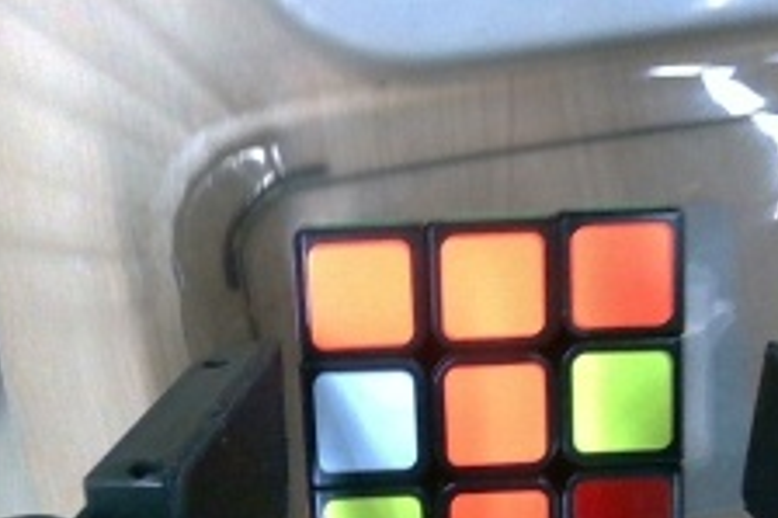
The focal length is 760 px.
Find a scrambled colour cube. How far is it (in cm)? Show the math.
Pixel: (491, 411)
Opposite edges: (306, 413), (677, 396)
Apparent span = √((677 - 306)² + (413 - 396)²) = 371 px
Real span ≈ 5.6 cm
Depth = focal length · real span / apparent span = 760 · 5.6 / 371 = 11.5 cm
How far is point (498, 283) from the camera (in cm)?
11.0
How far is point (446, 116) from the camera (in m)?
0.164
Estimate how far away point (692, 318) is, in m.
0.171
